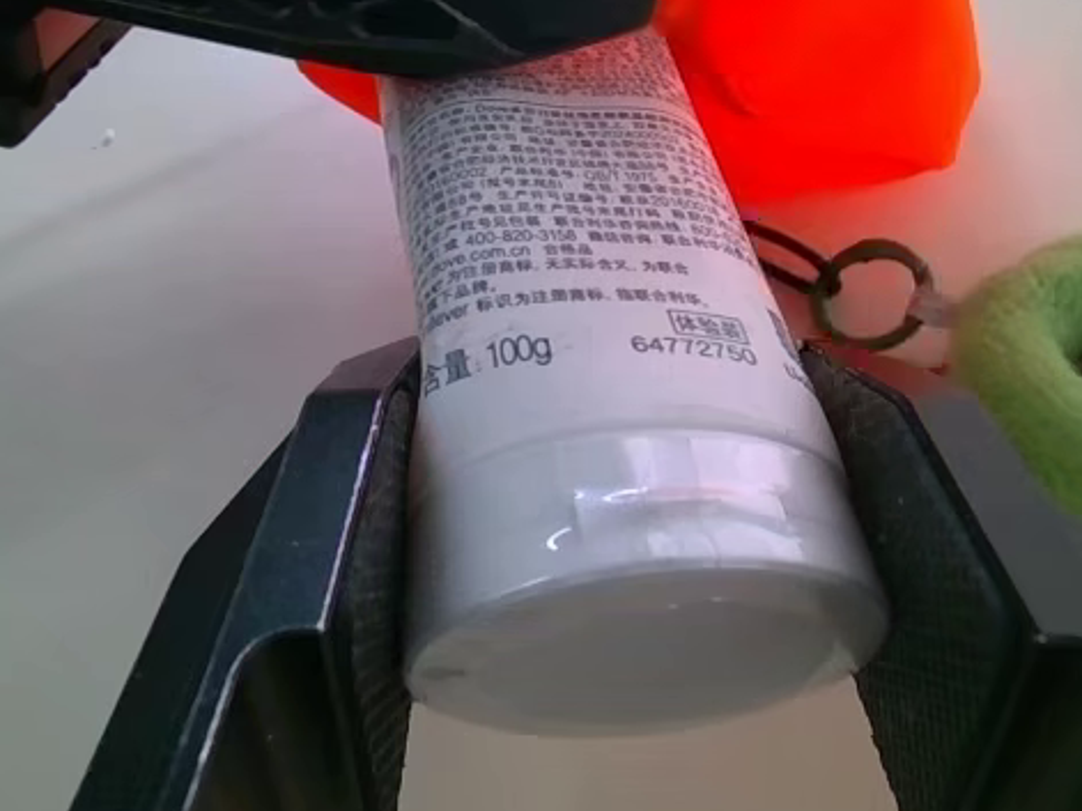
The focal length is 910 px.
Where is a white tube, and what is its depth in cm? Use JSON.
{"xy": [637, 554], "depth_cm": 6.4}
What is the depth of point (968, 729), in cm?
6.1
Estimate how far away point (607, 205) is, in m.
0.094
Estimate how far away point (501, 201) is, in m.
0.096
